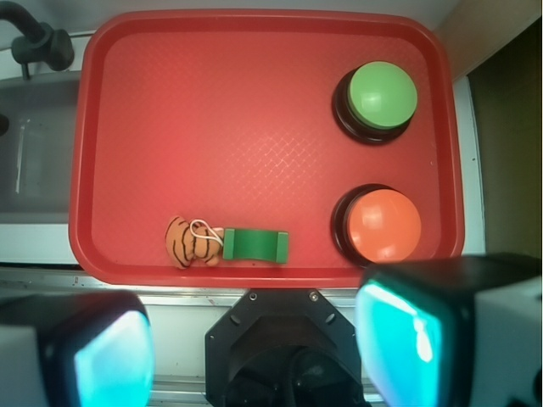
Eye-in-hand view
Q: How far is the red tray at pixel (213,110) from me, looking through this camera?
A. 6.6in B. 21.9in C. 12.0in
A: C.
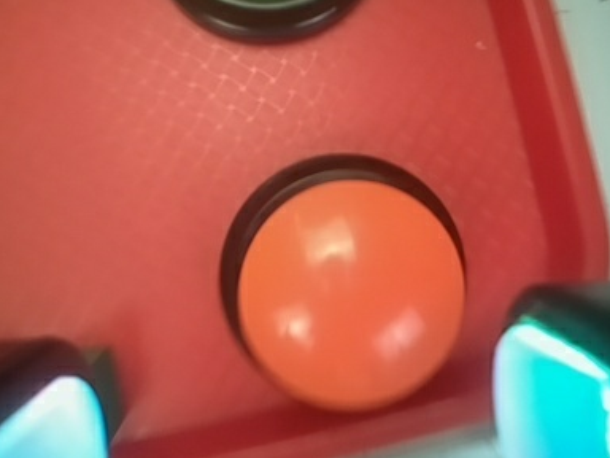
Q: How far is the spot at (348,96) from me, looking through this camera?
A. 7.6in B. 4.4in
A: A.
